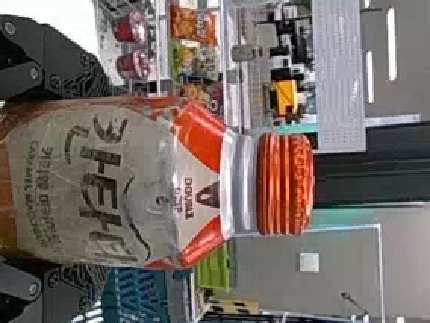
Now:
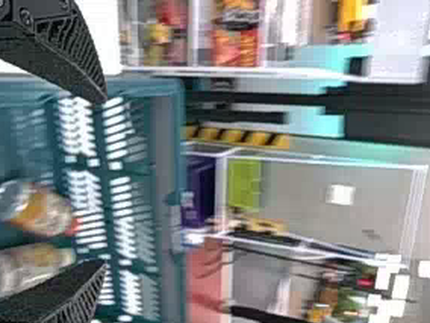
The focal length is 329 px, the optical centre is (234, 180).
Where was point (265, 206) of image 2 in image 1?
[237, 285]
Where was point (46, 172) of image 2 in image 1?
hidden
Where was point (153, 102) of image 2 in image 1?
hidden
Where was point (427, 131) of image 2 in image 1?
[378, 190]
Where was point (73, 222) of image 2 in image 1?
hidden
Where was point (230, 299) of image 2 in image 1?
out of view
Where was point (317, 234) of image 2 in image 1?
[292, 306]
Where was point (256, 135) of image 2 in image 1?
hidden
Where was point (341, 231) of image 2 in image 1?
[315, 299]
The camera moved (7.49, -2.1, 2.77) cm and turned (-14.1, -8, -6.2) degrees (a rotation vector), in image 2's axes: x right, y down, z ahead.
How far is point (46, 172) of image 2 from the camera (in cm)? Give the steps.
In image 1: hidden, so can't triangulate
Depth by eye ~ 53.9 cm
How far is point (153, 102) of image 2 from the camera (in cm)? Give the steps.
In image 1: hidden, so can't triangulate
Depth by eye ~ 44.9 cm
